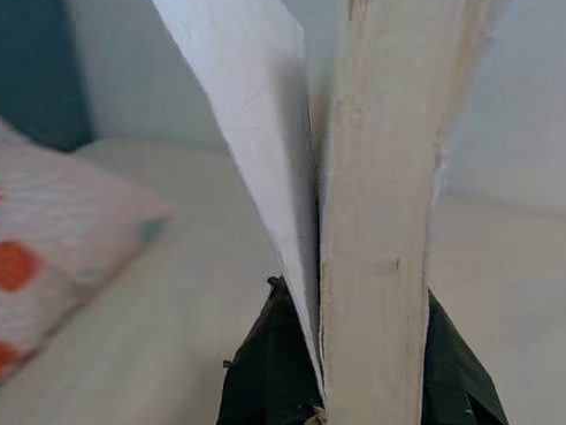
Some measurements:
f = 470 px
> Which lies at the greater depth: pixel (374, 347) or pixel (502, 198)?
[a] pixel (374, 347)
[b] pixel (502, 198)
b
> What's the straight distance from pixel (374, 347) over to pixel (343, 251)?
0.014 m.
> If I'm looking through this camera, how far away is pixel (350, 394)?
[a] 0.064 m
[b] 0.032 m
a
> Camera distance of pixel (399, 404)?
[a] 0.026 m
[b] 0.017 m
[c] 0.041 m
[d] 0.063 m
d
